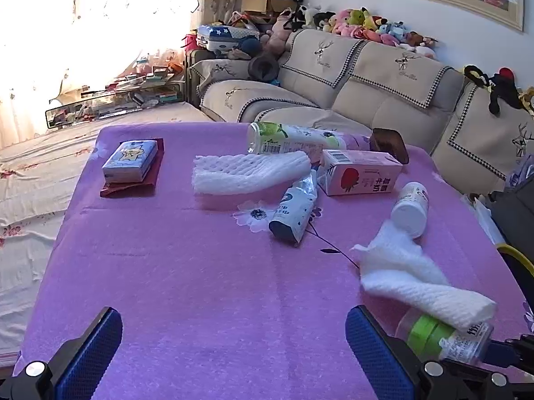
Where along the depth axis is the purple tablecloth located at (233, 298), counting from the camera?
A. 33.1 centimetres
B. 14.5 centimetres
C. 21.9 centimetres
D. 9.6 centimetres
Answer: C
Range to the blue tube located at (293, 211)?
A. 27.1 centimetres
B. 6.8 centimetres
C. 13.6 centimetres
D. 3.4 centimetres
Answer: A
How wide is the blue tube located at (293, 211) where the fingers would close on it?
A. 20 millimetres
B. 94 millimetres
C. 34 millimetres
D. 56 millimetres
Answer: C
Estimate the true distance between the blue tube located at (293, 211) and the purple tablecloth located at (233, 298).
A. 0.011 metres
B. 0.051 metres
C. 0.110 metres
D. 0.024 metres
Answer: C
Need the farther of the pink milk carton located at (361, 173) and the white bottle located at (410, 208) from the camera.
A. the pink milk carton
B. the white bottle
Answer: A
